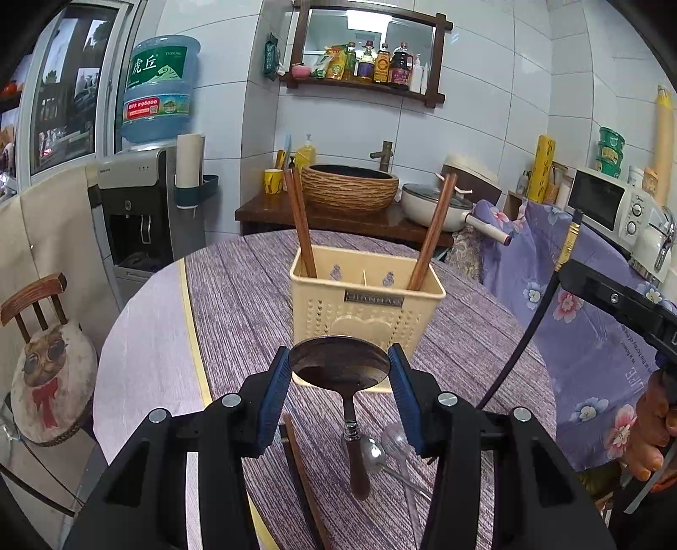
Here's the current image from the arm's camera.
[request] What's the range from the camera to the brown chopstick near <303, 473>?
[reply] Roughly 199 mm from the viewpoint.
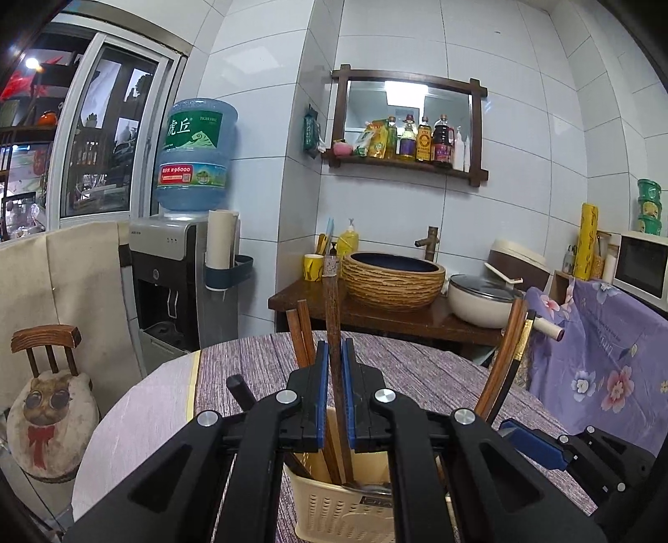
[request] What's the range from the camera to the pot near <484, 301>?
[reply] Roughly 676 mm from the viewpoint.
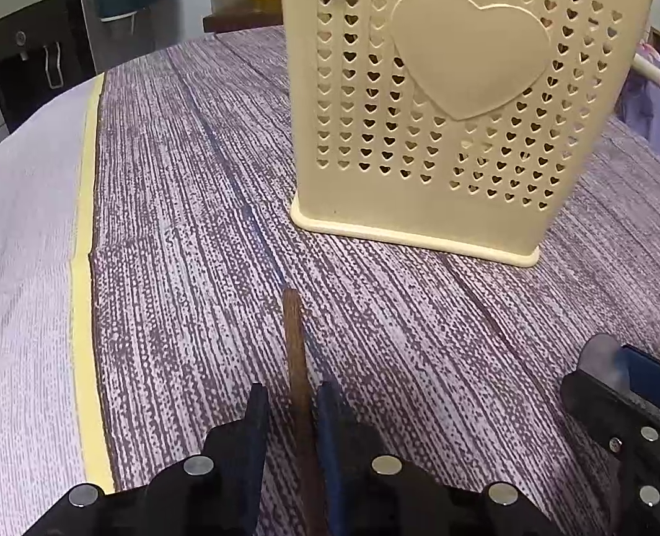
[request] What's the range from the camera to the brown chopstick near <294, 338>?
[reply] Roughly 143 mm from the viewpoint.
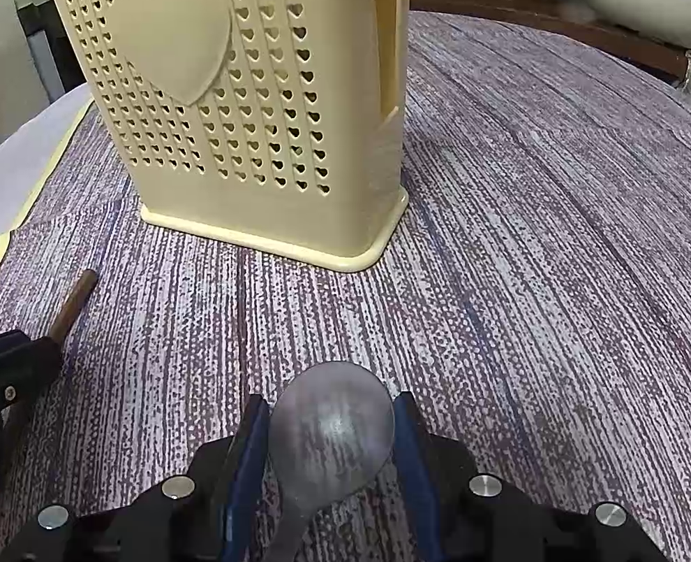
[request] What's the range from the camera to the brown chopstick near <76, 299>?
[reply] Roughly 168 mm from the viewpoint.
